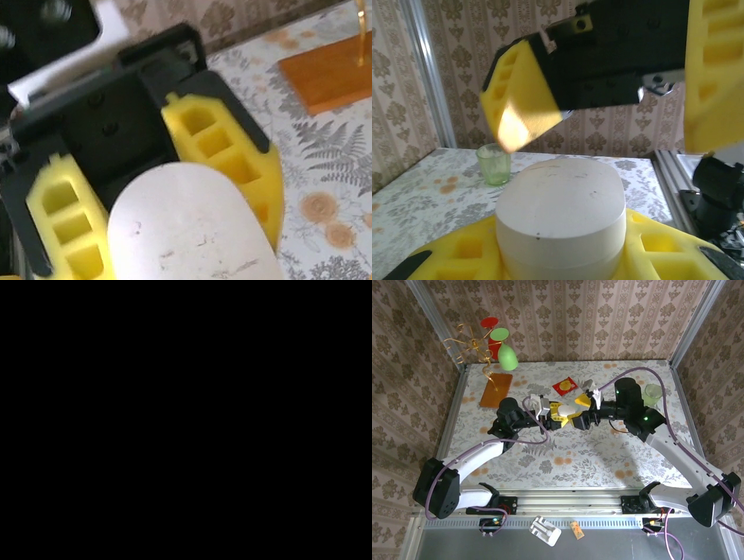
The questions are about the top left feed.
<question>Report the depth value at point <249, 127>. Answer in inches. Number only.</question>
<answer>5.4</answer>
<question>How much distance separates the camera from point <145, 178>? Answer in inches. Number only.</question>
<answer>4.8</answer>
<question>Which is at a greater distance from the camera, point <209, 155> or point <361, 176>?</question>
<answer>point <361, 176></answer>
<question>Less than 10 inches between the lens and point <175, 18>? Reply YES or NO.</question>
<answer>NO.</answer>
<question>Is the camera more than 7.7 inches away from point <5, 13>? Reply YES or NO.</question>
<answer>NO.</answer>
<question>Estimate the camera's range to point <106, 240>. Answer in inches. Number only.</question>
<answer>4.9</answer>
